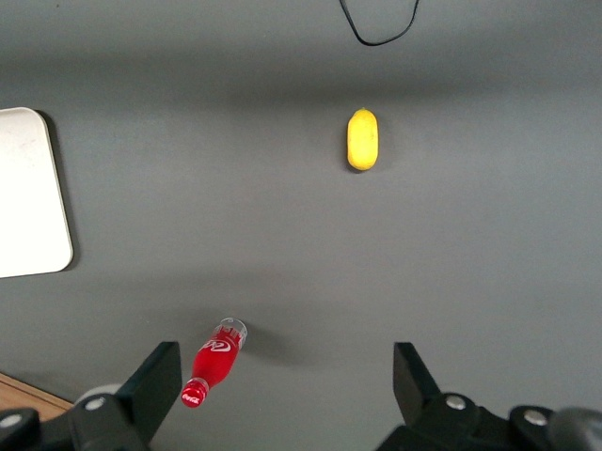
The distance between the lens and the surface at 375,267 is 0.590 m.
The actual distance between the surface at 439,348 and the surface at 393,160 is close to 0.315 m.
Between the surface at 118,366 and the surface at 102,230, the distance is 0.236 m.
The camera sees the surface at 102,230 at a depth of 0.595 m.
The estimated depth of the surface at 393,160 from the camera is 0.564 m.
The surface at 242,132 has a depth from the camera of 0.565 m.
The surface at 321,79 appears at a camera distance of 0.551 m.
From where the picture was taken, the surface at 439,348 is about 0.610 m away.
